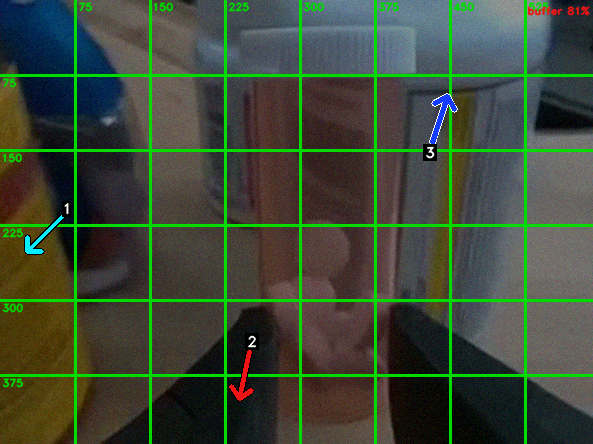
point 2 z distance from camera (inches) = 2.8
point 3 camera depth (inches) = 5.3
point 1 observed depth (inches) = 5.5
